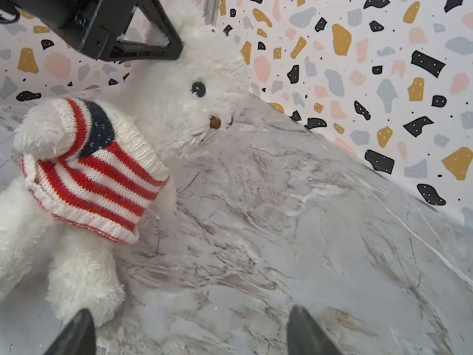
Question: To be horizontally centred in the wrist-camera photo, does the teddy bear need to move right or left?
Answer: right

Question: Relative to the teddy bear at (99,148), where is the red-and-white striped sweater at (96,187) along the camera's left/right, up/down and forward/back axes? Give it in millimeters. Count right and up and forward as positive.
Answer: -4, -31, 5

